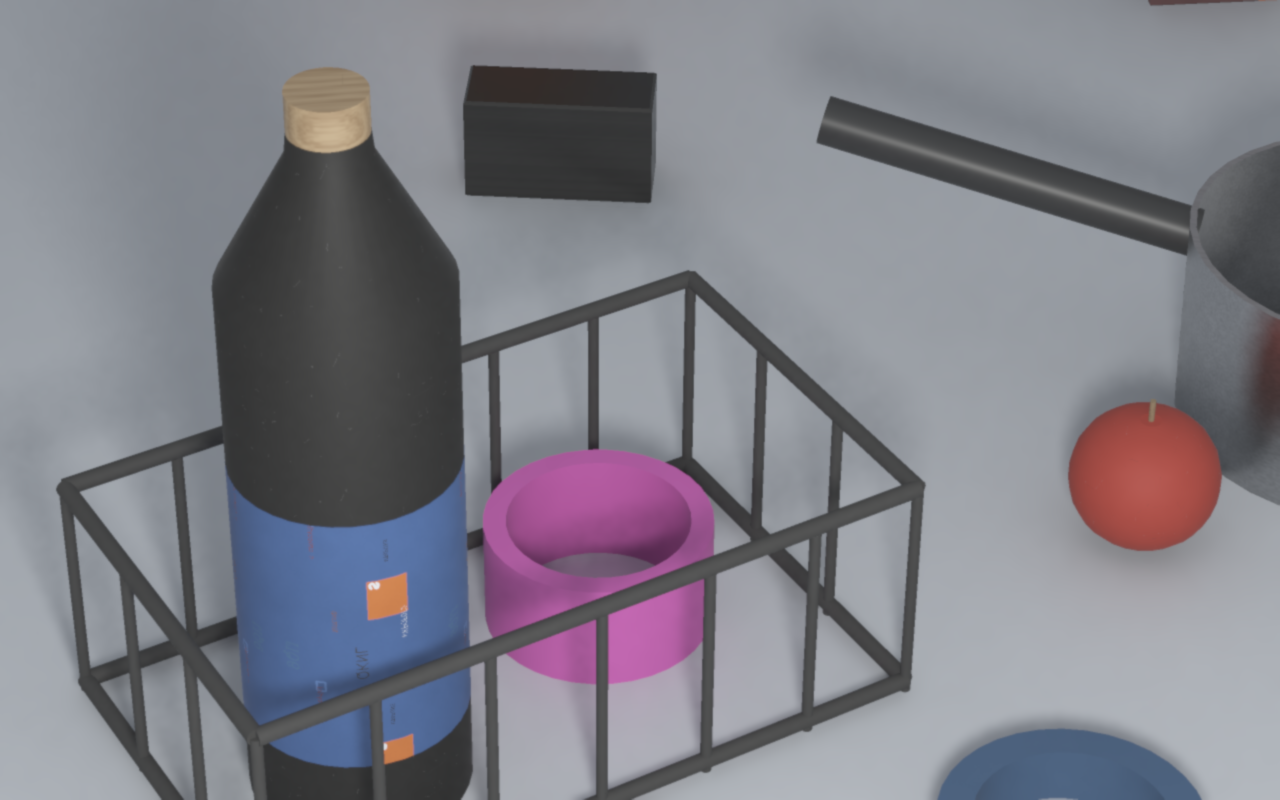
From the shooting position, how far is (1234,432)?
5.020 feet

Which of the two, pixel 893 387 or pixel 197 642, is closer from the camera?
pixel 197 642

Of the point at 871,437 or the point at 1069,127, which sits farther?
the point at 1069,127

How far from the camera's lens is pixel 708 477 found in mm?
1531

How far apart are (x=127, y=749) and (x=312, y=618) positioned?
0.142 metres

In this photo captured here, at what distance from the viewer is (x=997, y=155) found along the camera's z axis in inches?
61.09

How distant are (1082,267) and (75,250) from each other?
0.480 m

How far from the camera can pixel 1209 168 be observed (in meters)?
1.751

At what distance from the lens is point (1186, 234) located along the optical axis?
1543 mm

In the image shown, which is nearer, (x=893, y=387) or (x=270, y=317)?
(x=270, y=317)

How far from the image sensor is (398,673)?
4.185 ft

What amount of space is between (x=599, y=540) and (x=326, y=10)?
1.581ft

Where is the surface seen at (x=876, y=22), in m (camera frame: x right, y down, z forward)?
(0.125, -0.199, 1.865)

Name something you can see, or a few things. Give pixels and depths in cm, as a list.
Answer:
- bottle (345, 457): 124.6 cm

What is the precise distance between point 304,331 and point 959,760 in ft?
1.129

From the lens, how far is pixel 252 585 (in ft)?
4.265

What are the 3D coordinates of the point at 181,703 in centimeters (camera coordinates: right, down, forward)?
(-18.5, 12.2, 142.1)

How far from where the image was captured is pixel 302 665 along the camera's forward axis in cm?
130.6
